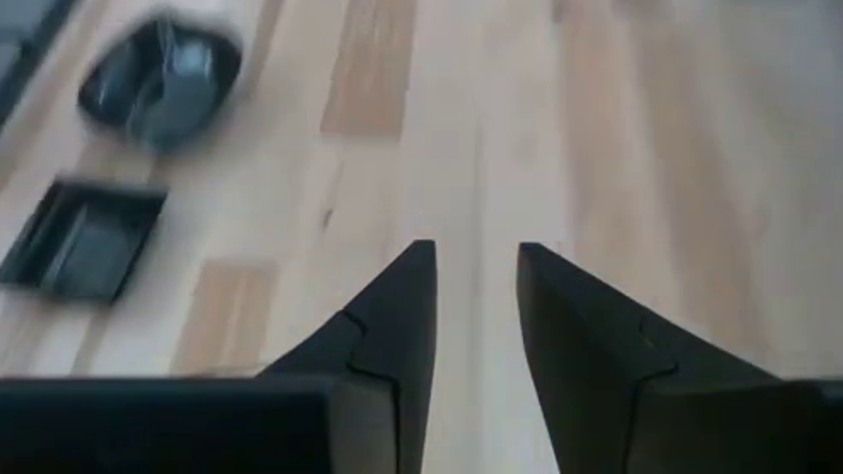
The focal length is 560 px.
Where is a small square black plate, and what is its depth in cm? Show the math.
Position in the image: (79, 243)
Edge pixels: (52, 296), (106, 184)
Span in pixels = sqrt((106 - 52)^2 + (296 - 184)^2) = 124 px
Physical span ≈ 6.0 cm
Distance from the camera = focal length * physical span / span in pixels = 560 * 6.0 / 124 = 27.1 cm
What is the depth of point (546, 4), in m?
0.370
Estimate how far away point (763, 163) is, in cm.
29.3
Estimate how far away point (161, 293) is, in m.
0.262
